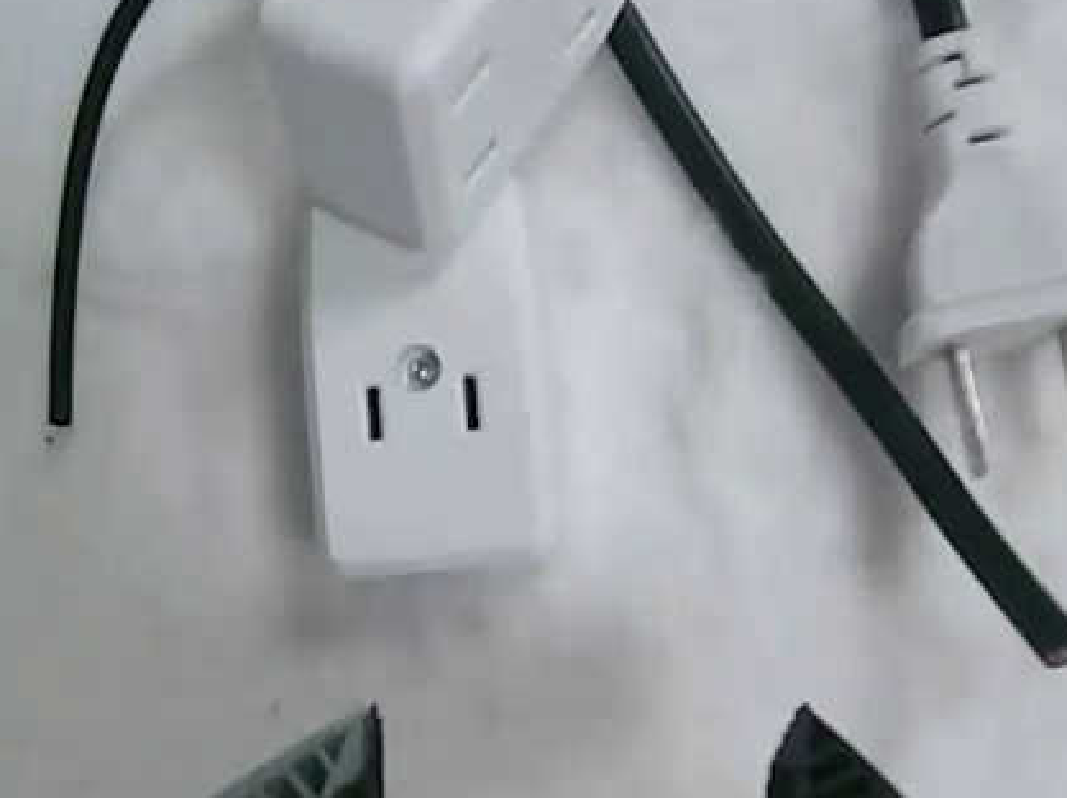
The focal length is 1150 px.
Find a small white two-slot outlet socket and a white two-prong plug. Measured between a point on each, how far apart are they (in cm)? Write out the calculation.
Small white two-slot outlet socket: at (433, 471), depth ≈ 13.7 cm
White two-prong plug: at (1001, 272), depth ≈ 13.1 cm
Difference across the image ≈ 6.8 cm
Depth difference = 13.7 − 13.1 = 0.6 cm
Distance = √(difference across the image² + depth difference²) = √(6.8² + 0.6²) = 6.8 cm
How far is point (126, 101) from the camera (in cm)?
17.3
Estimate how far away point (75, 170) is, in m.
0.167
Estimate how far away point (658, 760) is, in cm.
14.9
